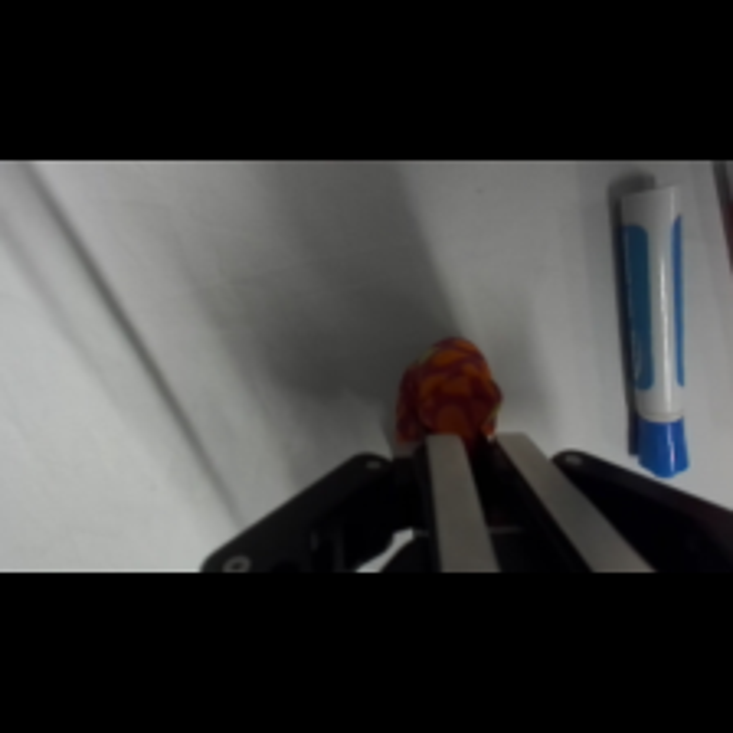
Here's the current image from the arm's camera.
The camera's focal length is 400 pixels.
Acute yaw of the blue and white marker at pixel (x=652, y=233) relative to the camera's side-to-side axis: 76 deg
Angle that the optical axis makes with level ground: 75 deg
